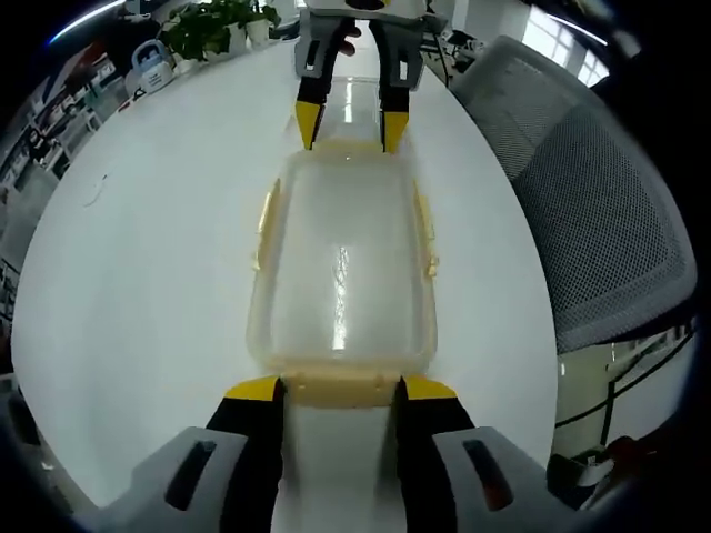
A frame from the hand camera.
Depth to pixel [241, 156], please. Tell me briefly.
That's 20.2 cm.
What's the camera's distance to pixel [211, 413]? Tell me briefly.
10.9 cm from the camera.
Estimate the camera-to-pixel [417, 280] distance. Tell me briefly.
14.7 cm.
